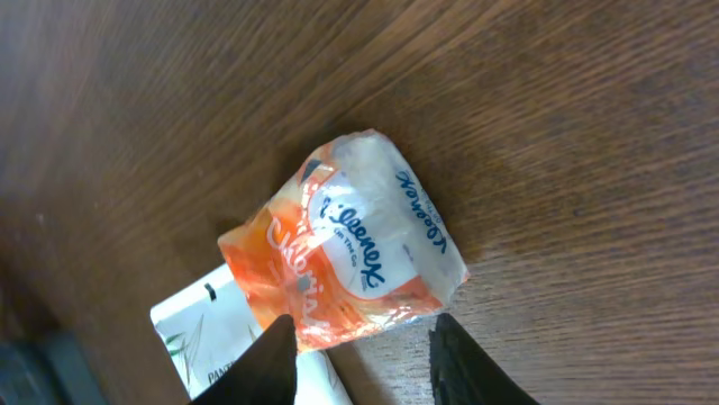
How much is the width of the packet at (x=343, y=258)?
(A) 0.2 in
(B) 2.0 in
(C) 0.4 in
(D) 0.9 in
B
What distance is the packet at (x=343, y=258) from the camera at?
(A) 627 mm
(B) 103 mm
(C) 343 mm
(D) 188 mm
B
